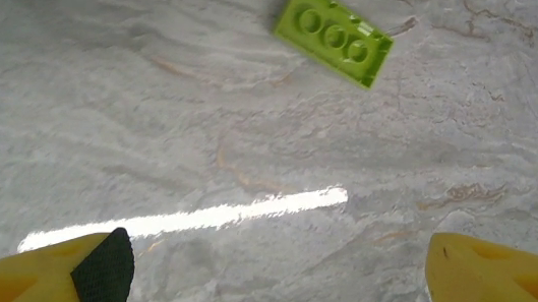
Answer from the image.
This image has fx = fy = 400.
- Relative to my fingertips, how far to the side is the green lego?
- The lateral move that lines the hand up with the green lego is 2.2 cm to the right.
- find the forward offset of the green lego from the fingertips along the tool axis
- The remaining forward travel before the fingers are even with the green lego is 14.0 cm.
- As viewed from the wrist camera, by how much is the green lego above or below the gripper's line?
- From the hand camera's perspective, the green lego is offset from the gripper centerline by 2.0 cm up.
